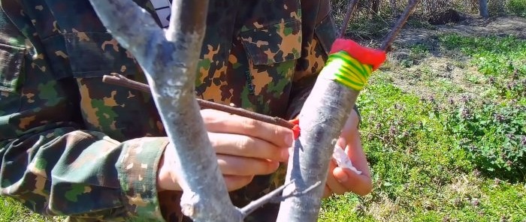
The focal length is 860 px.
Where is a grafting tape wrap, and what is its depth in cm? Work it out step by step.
Location: (352, 64)
Edges: (323, 68), (385, 58)
Apparent span = √((385 − 323)² + (68 − 58)²) = 63 px
Physical span ≈ 6.6 cm
Depth = focal length × physical span / apparent span = 860 × 6.6 / 63 = 90.1 cm
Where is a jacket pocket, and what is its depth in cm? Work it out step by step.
Location: (271, 65)
Edges: (264, 112), (277, 23)
Apparent span = √((277 − 264)² + (112 − 23)²) = 90 px
Physical span ≈ 14.2 cm
Depth = focal length × physical span / apparent span = 860 × 14.2 / 90 = 135.7 cm
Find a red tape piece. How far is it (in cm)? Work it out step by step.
Location: (359, 52)
Edges: (333, 43), (384, 61)
Apparent span = √((384 − 333)² + (61 − 43)²) = 54 px
Physical span ≈ 5.7 cm
Depth = focal length × physical span / apparent span = 860 × 5.7 / 54 = 90.8 cm
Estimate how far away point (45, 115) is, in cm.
118.4
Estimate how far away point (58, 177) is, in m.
1.14
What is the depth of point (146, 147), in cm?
110.0
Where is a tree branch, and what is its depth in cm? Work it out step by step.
Location: (201, 102)
Edges: (104, 76), (293, 126)
Apparent span = √((293 − 104)² + (126 − 76)²) = 196 px
Physical span ≈ 19.9 cm
Depth = focal length × physical span / apparent span = 860 × 19.9 / 196 = 87.3 cm
